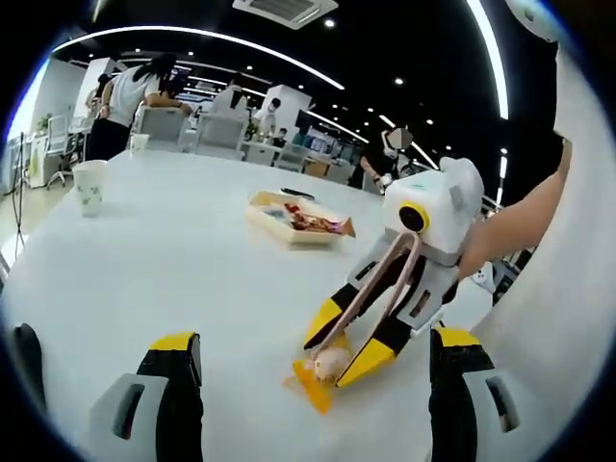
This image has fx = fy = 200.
Q1. How far is point (252,337) located from point (318,191) in inches? A rough figure will do. Spell it out.
A1. Thirty-one inches.

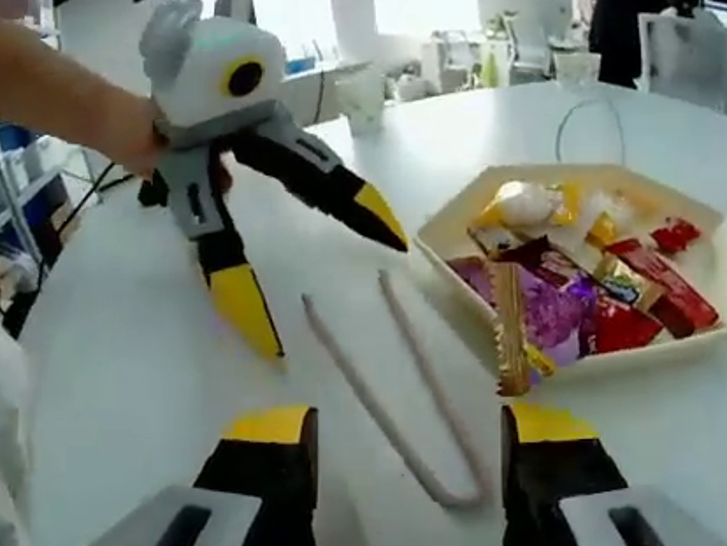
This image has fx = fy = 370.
Q2. How far is point (153,241) located from point (413,83) in inches? A rough figure will do. Spell it out.
A2. One hundred seventy-three inches.

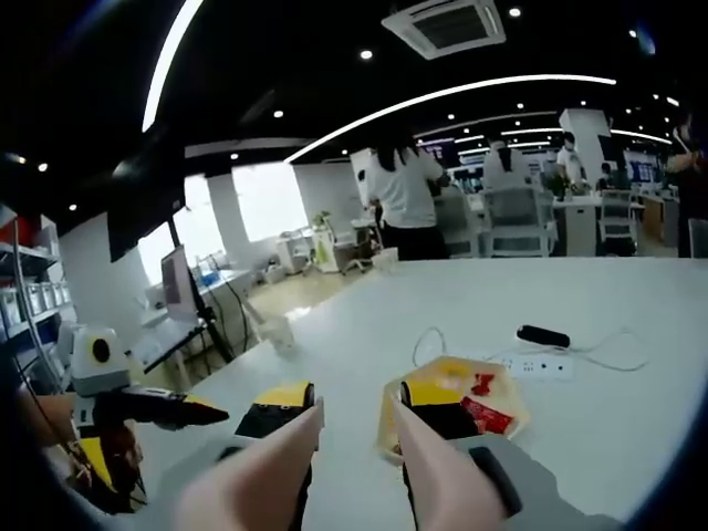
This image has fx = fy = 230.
Q3. How far is point (466,268) located from point (410,196) in inches? A rough figure will do. Spell it out.
A3. Twenty-seven inches.

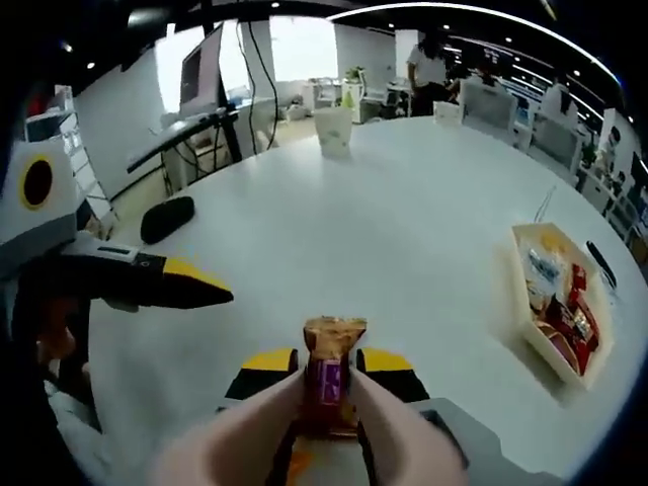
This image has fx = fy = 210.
Q4. How far is point (335,372) located from point (310,89) in inches? A rough figure will do. Spell it out.
A4. One hundred seventy-nine inches.

